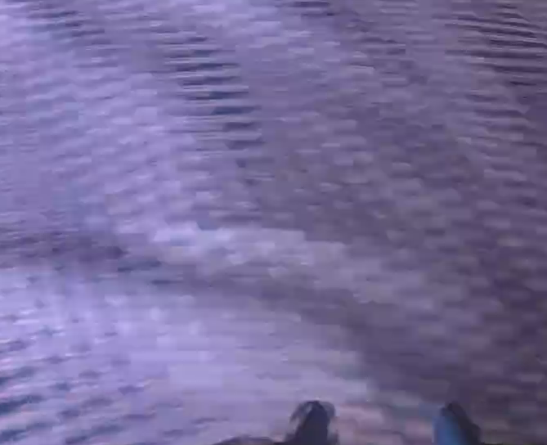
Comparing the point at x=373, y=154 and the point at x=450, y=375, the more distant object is the point at x=373, y=154.
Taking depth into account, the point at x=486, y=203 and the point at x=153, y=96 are 16.8 cm apart.
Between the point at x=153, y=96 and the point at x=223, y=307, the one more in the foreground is the point at x=223, y=307.
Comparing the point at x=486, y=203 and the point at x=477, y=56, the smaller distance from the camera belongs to the point at x=486, y=203.
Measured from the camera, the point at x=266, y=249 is 25.4 cm away.
